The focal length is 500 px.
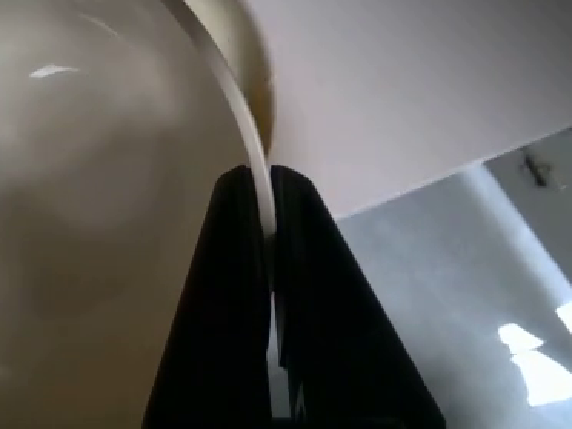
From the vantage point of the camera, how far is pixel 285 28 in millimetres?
210

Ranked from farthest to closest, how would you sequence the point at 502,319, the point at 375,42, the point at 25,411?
the point at 502,319 > the point at 375,42 > the point at 25,411

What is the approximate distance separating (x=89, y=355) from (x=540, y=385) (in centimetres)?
59.3

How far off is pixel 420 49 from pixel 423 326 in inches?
18.48

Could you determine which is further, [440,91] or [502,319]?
[502,319]

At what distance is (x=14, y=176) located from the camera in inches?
6.78

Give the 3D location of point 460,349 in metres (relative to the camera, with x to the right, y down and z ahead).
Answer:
(0.201, 0.157, 0.621)

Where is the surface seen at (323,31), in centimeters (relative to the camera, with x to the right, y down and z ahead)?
(1.5, -7.7, 21.2)

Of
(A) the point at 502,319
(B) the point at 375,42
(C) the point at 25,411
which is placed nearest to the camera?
(C) the point at 25,411

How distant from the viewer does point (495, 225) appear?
23.94 inches

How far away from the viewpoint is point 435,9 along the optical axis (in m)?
0.212

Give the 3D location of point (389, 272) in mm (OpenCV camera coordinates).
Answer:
(122, 69, 625)

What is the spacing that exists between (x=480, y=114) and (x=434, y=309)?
447 mm

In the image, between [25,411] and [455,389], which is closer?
[25,411]

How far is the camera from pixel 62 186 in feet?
0.573

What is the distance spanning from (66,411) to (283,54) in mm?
157

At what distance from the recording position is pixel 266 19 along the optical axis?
0.685ft

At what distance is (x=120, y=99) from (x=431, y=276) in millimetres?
521

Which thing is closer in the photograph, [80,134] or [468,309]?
[80,134]

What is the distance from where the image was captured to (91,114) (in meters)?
0.168

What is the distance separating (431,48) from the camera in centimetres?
21.4

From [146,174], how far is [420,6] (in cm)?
13.3

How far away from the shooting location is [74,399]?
0.484ft
